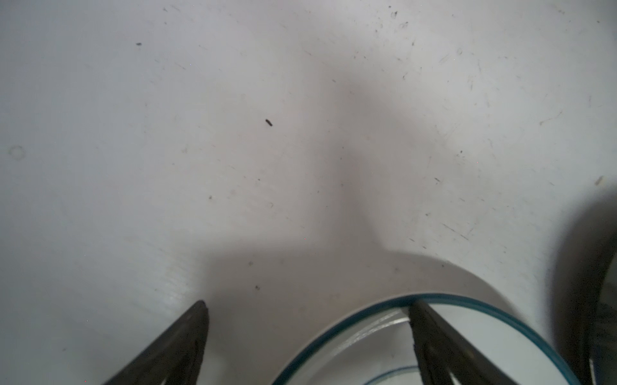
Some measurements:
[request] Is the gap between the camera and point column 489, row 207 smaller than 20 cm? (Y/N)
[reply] Y
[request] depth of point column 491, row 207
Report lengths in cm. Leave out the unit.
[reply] 12.1
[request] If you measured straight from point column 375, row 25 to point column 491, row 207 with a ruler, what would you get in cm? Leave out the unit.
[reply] 11.5
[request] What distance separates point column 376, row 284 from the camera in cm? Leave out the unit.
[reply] 10.8
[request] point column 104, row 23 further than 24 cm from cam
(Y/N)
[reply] N
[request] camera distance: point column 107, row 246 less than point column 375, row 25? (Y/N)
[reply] Y
